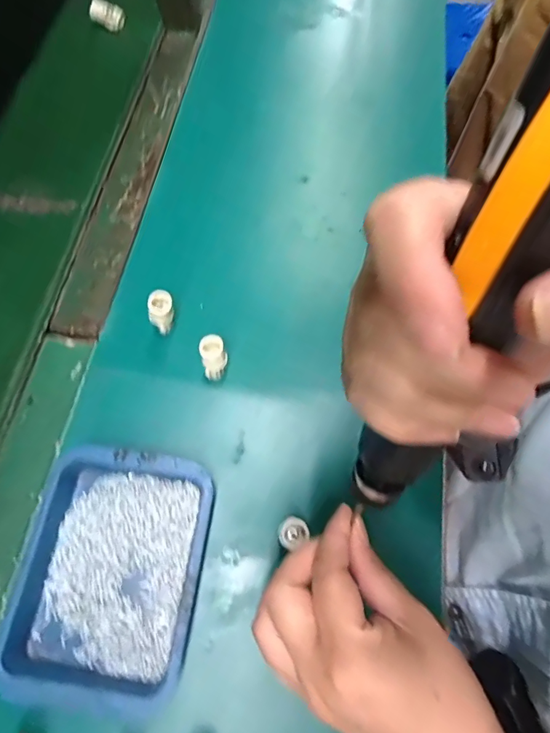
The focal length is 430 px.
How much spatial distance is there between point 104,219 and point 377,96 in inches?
14.14

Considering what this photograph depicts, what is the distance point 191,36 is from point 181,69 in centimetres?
5.3

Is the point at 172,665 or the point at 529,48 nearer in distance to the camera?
the point at 172,665

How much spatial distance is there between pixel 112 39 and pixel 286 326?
19.12 inches

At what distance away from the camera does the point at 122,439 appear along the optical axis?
33.3 centimetres

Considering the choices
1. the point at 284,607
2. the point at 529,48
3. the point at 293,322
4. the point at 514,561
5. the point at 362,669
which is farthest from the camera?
the point at 529,48

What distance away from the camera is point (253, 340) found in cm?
39.6

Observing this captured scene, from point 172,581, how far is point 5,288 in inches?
16.91

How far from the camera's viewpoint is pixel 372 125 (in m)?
0.51

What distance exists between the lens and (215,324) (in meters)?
0.39

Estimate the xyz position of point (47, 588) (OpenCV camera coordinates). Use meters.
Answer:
(-0.160, 0.156, 0.302)

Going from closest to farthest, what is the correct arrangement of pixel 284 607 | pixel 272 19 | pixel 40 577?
pixel 284 607
pixel 40 577
pixel 272 19

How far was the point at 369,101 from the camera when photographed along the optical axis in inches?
20.55

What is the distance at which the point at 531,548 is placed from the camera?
24.0 cm

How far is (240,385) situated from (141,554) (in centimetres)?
15.4

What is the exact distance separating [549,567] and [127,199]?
1.511 feet

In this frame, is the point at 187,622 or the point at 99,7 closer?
the point at 187,622

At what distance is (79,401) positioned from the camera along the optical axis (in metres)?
0.34

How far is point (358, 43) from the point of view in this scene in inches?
21.26

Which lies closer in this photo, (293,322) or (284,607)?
(284,607)

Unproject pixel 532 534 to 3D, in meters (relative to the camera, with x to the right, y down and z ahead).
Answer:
(0.143, 0.093, 0.238)

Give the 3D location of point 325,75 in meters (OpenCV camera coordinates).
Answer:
(0.062, -0.354, 0.522)

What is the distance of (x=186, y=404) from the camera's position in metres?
0.36
